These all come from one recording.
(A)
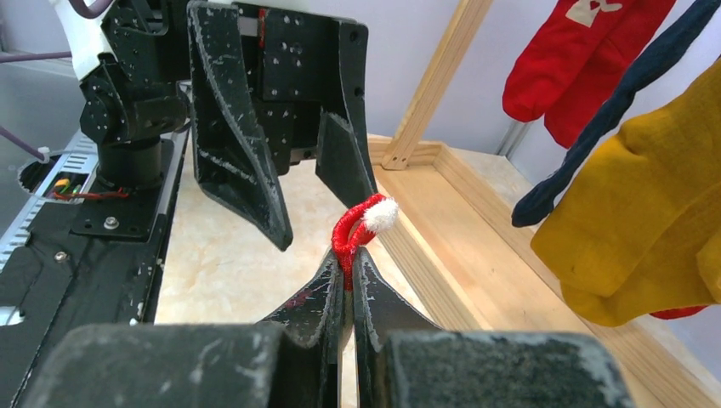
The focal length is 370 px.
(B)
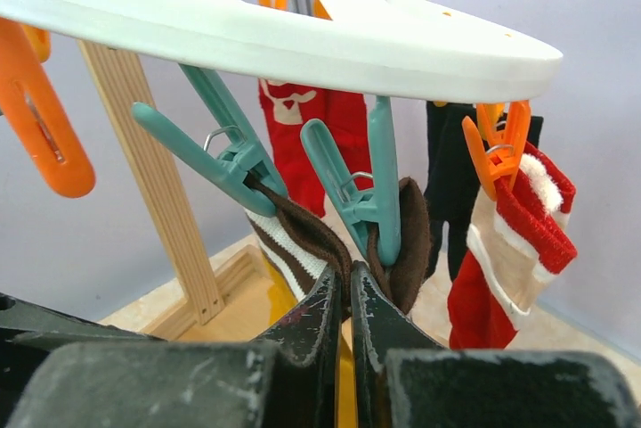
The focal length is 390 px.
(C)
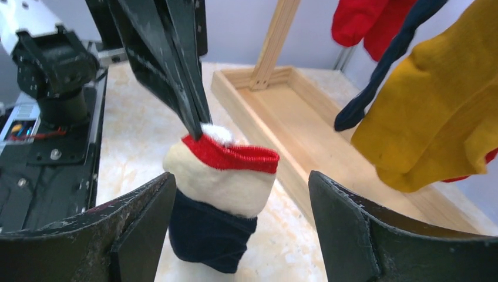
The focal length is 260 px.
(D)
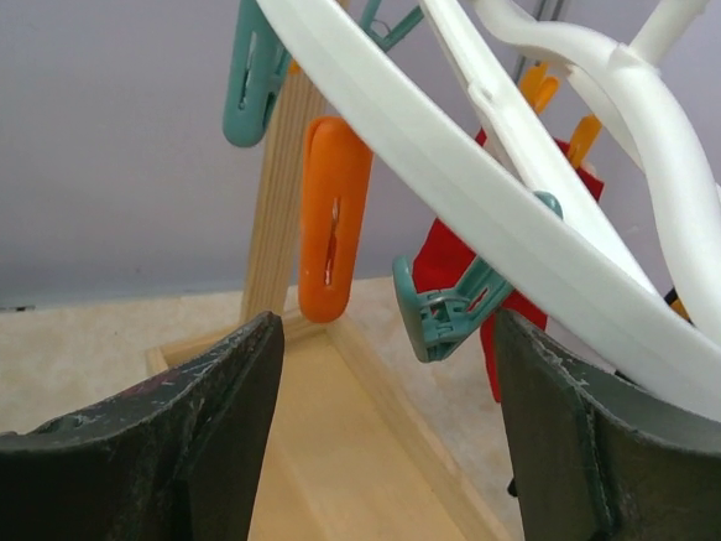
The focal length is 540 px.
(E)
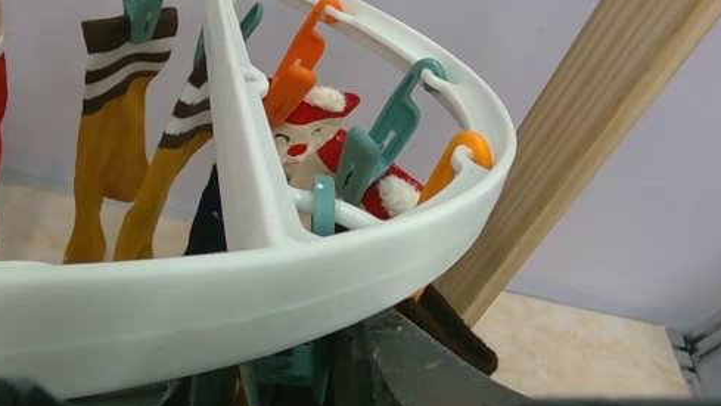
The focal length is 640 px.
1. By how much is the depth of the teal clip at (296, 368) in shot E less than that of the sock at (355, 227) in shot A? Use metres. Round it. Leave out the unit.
0.03
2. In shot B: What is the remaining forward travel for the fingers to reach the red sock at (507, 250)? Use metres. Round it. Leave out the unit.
0.04
